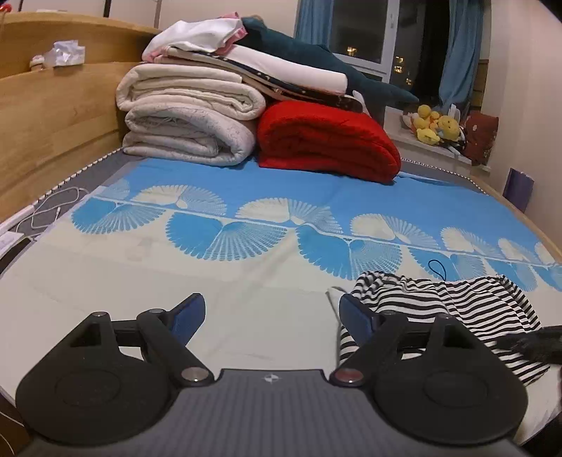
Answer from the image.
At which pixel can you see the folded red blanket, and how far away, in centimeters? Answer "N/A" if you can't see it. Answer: 327,140, 89 cm
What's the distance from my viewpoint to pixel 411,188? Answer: 100 cm
